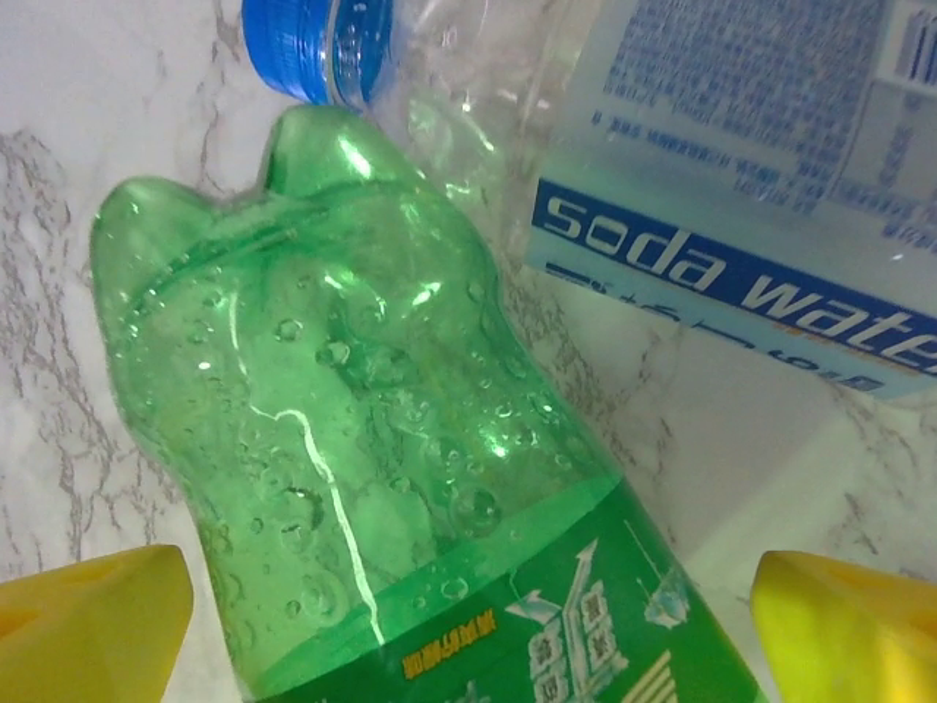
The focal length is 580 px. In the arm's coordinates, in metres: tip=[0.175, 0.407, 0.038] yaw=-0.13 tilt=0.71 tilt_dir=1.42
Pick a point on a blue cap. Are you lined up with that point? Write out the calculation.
Blue cap: at (300, 50)
Where the gripper would land if lowered vertically: (470, 567)
Error right in the image ≈ -0.033 m
Error up in the image ≈ 0.096 m
Image right, in the arm's axes = (cos(yaw), sin(yaw)) = (cos(-0.13), sin(-0.13)) = (0.992, -0.130)
Image up, in the arm's axes = (-sin(yaw), cos(yaw)) = (0.130, 0.992)
Move = error right * image right + error up * image up = -0.033 * (0.992, -0.130) + 0.096 * (0.130, 0.992) = (-0.020, 0.100) m
Goal = tip + move = (0.175, 0.407) + (-0.020, 0.100) = (0.155, 0.507) m
Length of the move = sqrt((-0.020)^2 + 0.100^2) = 0.102 m
Lined up (within 0.02 m)? 0.102 >= 0.02, so no
